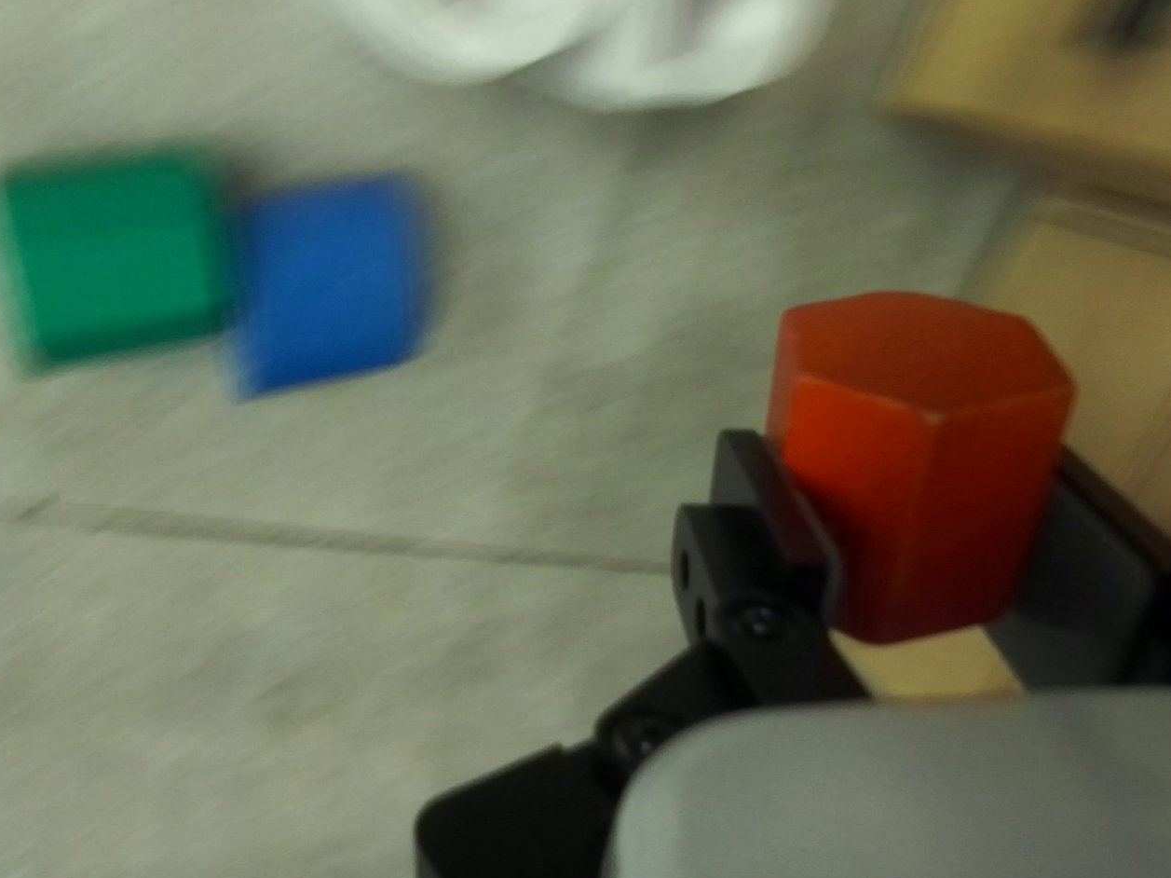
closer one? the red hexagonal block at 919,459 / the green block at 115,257 red hexagonal block
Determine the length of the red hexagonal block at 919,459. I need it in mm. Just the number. 52
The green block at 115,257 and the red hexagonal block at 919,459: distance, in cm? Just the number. 14.4
